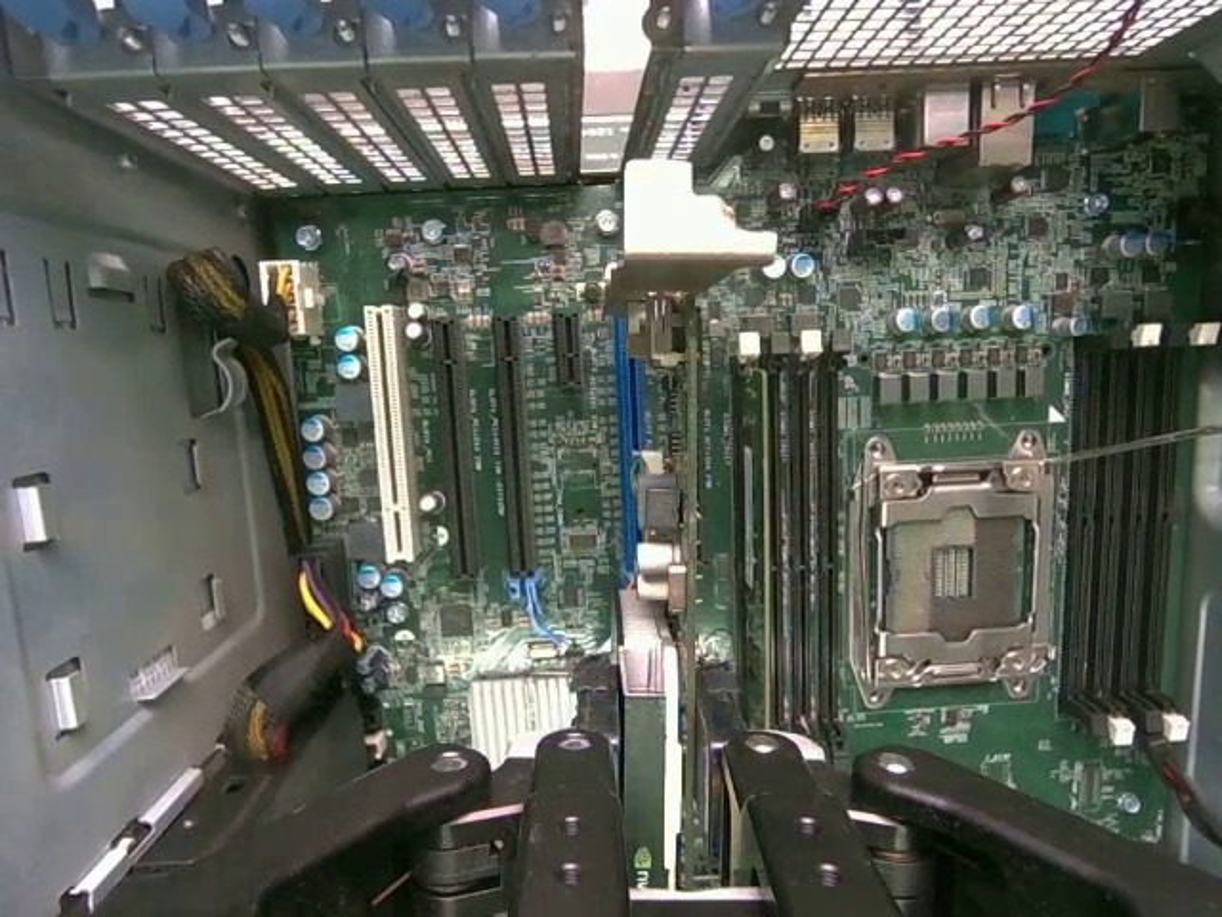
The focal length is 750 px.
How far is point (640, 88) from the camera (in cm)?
16.8
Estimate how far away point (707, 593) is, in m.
0.274
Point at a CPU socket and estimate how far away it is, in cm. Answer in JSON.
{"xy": [948, 535], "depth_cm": 27.2}
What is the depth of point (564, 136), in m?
0.201
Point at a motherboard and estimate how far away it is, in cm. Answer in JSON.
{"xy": [930, 574], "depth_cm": 27.4}
